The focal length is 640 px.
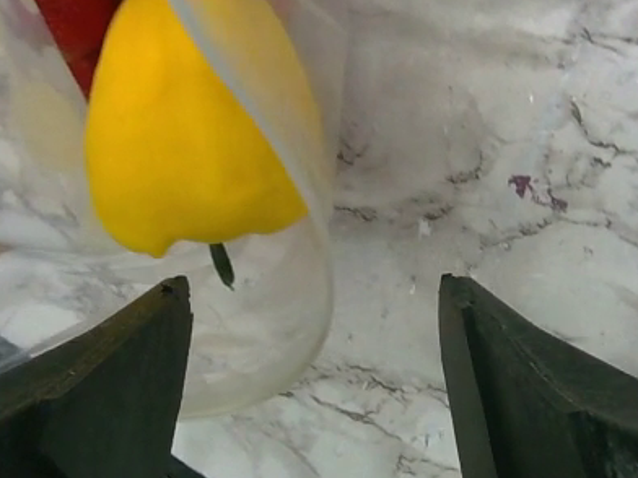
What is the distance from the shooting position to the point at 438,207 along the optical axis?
276mm

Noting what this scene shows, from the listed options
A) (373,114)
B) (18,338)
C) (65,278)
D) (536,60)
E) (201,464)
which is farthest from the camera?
(18,338)

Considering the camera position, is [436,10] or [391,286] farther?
[391,286]

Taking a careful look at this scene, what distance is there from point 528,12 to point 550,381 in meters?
0.206

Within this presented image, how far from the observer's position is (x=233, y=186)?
0.190m

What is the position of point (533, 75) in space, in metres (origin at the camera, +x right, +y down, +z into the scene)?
(0.086, -0.066, 0.251)

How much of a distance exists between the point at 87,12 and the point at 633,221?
227 millimetres

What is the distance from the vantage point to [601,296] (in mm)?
250

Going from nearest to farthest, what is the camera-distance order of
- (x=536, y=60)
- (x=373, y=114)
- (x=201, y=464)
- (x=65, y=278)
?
(x=536, y=60) → (x=373, y=114) → (x=201, y=464) → (x=65, y=278)

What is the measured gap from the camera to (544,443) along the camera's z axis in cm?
7.6

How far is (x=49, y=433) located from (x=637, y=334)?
228mm

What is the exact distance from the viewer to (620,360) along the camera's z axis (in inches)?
9.80

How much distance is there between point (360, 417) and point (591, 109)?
0.564 ft

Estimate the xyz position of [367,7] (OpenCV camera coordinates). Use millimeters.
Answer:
(22, -104, 280)

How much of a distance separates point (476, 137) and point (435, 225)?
0.137ft

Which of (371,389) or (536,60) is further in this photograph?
(371,389)

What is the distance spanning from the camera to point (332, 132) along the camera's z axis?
0.937ft

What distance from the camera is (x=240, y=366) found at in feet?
1.088

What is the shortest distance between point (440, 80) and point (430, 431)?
0.156 metres

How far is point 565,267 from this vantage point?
254 mm

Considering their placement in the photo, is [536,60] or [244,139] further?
[536,60]

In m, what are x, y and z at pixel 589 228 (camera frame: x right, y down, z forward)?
(0.107, -0.004, 0.248)

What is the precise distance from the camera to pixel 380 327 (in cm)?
29.5
